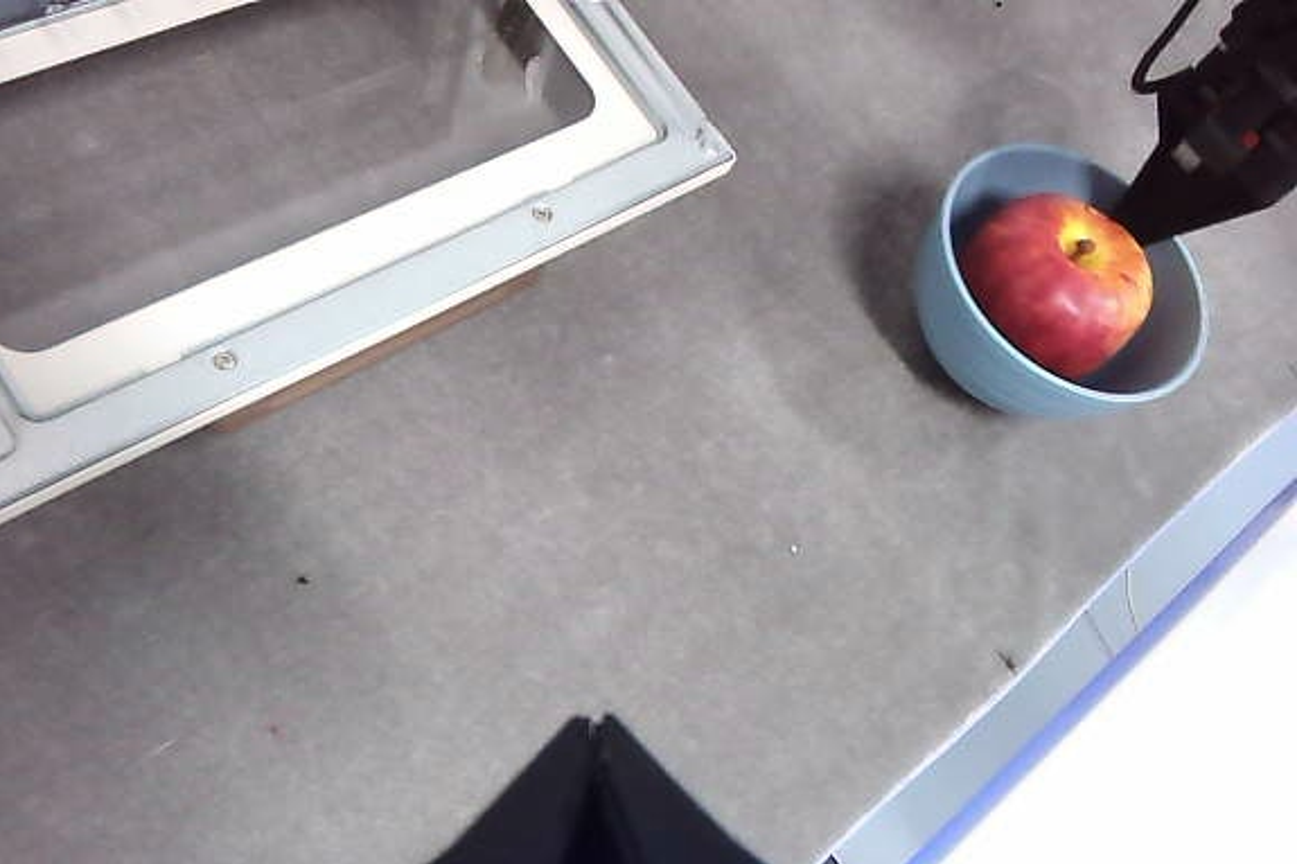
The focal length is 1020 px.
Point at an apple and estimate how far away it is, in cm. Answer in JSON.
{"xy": [1054, 271], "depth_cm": 40.3}
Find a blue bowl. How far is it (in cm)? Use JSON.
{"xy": [973, 350], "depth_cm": 40.3}
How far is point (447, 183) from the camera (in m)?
0.35
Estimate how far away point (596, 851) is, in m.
0.11
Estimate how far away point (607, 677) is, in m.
0.36
